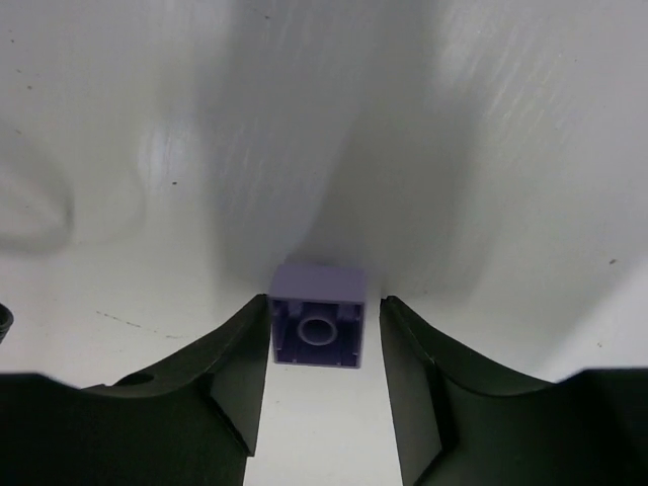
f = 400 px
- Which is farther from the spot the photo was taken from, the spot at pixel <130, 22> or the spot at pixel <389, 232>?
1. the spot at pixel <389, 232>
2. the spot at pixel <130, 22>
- 1. the spot at pixel <389, 232>
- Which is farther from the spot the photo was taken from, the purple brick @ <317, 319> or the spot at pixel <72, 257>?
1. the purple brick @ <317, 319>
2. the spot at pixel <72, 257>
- 2. the spot at pixel <72, 257>
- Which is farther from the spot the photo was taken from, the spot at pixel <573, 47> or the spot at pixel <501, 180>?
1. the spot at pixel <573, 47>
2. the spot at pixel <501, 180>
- 2. the spot at pixel <501, 180>
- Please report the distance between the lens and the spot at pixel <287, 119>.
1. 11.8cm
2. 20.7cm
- 1. 11.8cm
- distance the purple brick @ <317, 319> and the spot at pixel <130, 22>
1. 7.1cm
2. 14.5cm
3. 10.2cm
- 3. 10.2cm
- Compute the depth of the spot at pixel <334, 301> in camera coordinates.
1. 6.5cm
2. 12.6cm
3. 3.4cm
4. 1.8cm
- 2. 12.6cm
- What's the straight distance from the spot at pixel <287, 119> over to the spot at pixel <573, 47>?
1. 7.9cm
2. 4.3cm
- 1. 7.9cm
